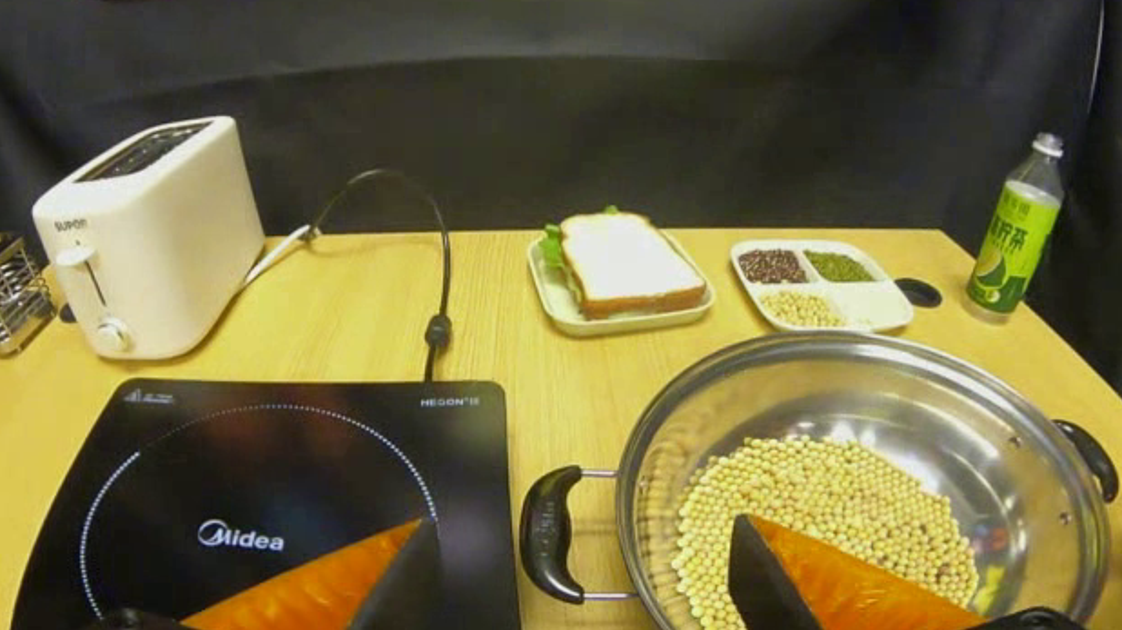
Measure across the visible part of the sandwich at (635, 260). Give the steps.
Real size ≈ 10.8 cm
Edges: (561, 268), (682, 256)
Size in pixels = √((682 − 561)² + (268 − 256)²) = 122 px
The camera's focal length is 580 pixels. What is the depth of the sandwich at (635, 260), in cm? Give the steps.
Distance = focal length × real size / size in pixels = 580 × 10.8 / 122 = 51.3 cm
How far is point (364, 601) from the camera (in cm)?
9.8
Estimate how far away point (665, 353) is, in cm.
44.2
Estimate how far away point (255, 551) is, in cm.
20.1
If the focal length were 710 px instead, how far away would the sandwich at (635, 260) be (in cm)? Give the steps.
Distance = focal length × real size / size in pixels = 710 × 10.8 / 122 = 62.9 cm
